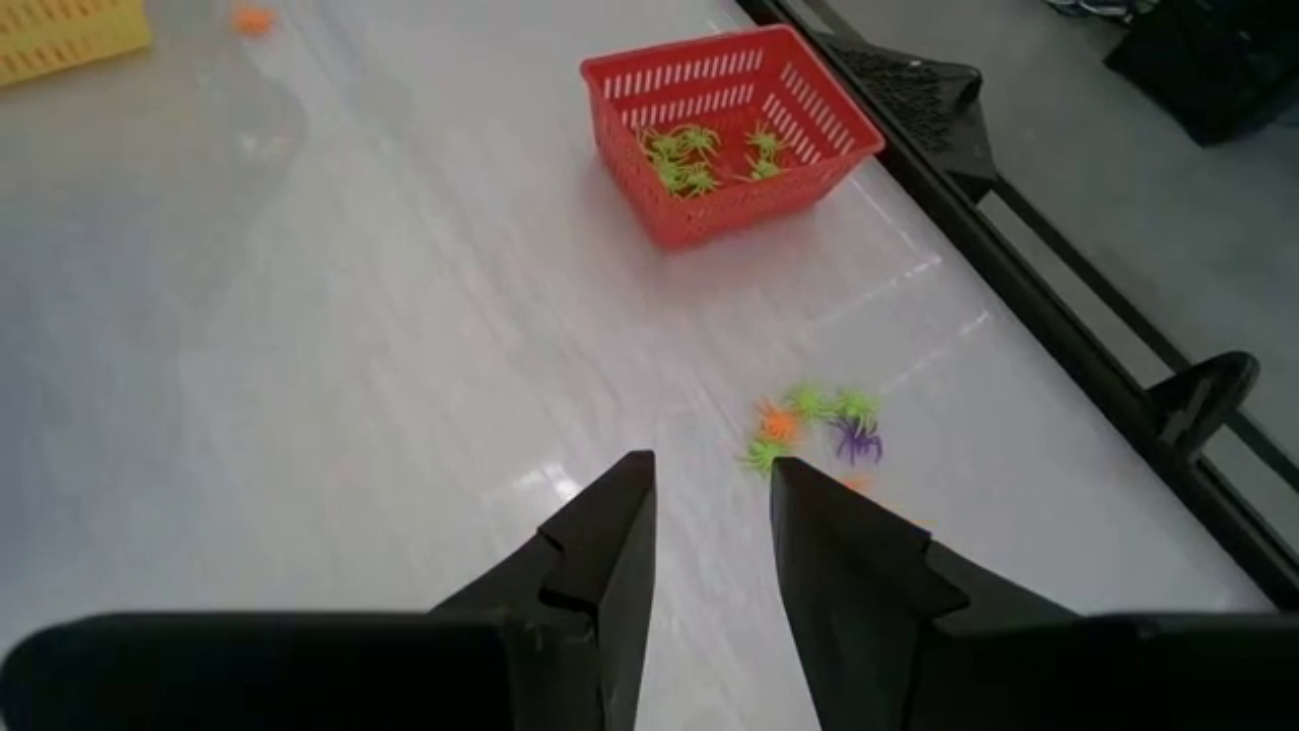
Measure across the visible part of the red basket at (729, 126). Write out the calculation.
Physical span ≈ 15.3 cm
Opposite edges: (607, 164), (840, 87)
Span in pixels = √((840 − 607)² + (164 − 87)²) = 245 px
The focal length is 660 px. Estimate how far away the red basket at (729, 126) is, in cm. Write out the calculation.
Depth = focal length × physical span ÷ span in pixels = 660 × 15.3 ÷ 245 = 41.2 cm
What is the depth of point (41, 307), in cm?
29.8
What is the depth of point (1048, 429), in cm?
38.2
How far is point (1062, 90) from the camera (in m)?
2.110
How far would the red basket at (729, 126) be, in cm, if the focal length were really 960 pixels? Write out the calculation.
Depth = focal length × physical span ÷ span in pixels = 960 × 15.3 ÷ 245 = 60.0 cm
